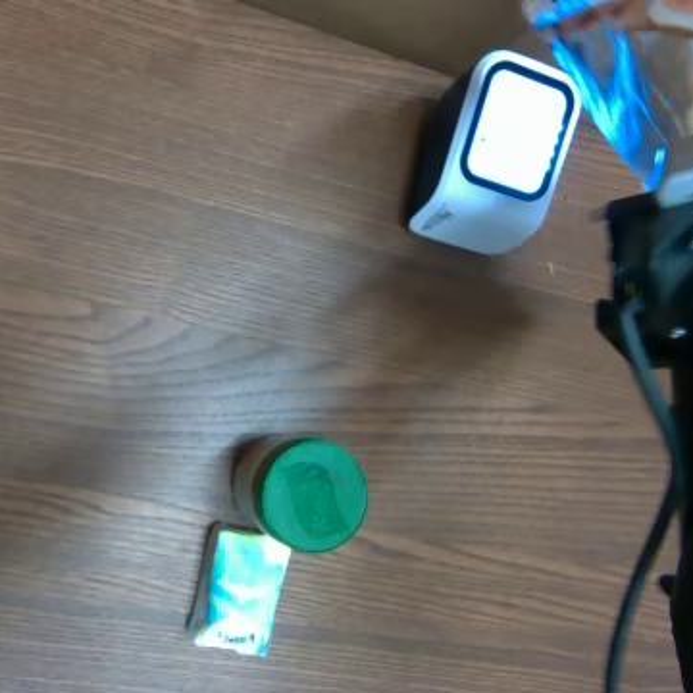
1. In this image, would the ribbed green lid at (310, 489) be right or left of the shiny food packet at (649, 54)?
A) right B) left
B)
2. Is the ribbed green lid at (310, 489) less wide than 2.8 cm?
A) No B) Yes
A)
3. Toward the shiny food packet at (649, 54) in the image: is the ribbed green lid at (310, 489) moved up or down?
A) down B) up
B)
